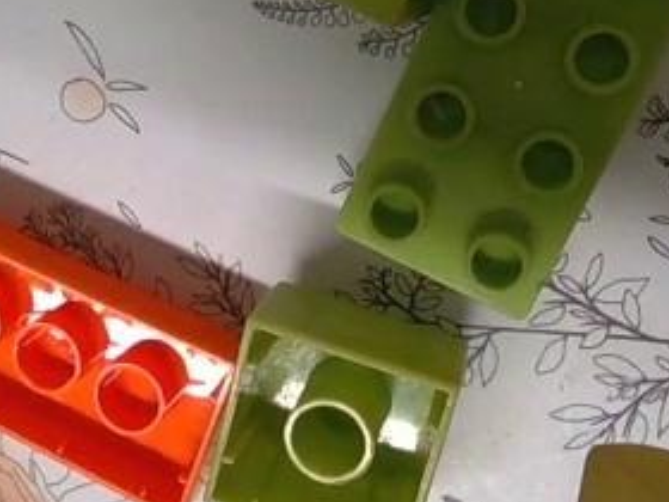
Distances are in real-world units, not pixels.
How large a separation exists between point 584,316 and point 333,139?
0.156 feet

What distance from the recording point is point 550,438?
0.157 metres

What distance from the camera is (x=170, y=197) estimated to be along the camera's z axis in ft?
0.521

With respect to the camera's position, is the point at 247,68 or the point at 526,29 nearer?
the point at 526,29

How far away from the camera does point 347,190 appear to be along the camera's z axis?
152mm

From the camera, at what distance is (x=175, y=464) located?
0.536 feet

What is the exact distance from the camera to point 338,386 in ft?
0.465

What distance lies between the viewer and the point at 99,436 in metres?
0.163

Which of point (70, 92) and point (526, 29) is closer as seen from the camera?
point (526, 29)

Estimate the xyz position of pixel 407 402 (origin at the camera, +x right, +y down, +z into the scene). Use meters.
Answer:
(0.011, 0.024, 0.153)

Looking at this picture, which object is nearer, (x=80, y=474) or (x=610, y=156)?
(x=610, y=156)

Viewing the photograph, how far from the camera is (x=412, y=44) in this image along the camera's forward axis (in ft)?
0.472

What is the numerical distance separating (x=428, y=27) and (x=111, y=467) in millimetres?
90

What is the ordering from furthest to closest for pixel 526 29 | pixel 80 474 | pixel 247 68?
1. pixel 80 474
2. pixel 247 68
3. pixel 526 29

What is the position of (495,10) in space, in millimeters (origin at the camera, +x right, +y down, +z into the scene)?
(22, -33, 129)

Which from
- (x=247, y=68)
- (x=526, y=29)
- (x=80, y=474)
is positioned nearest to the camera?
(x=526, y=29)

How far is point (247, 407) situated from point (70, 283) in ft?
0.118

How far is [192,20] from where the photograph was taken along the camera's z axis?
0.491 ft

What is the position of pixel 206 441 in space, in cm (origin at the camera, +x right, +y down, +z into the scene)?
(-2.1, 3.0, 15.4)

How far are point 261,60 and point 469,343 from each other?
0.056 meters

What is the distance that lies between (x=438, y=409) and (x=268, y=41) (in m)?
0.062

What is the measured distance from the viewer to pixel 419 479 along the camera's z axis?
0.488 feet

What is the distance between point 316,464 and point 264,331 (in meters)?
0.021
